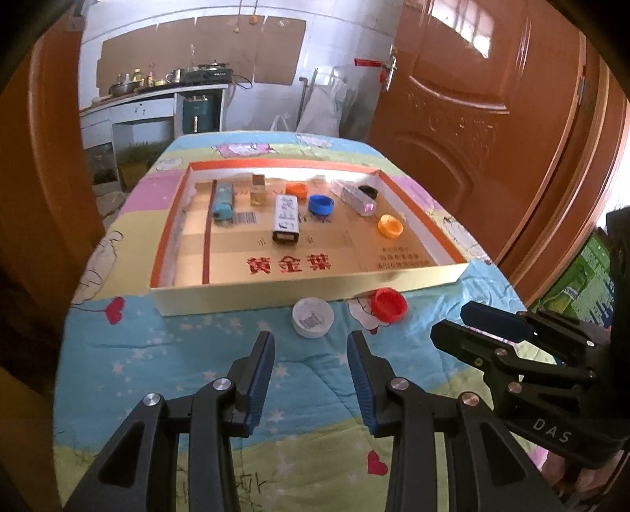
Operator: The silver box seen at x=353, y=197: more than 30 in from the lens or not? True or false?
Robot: false
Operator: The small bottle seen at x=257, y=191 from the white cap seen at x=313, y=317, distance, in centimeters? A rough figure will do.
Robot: 16 cm
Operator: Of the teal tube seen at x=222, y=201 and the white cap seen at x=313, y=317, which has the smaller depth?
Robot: the white cap
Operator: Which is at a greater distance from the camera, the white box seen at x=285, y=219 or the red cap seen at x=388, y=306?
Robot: the white box
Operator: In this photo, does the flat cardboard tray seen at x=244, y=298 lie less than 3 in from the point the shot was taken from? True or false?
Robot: false
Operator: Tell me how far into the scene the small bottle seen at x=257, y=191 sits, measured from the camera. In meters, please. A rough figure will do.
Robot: 0.26 m
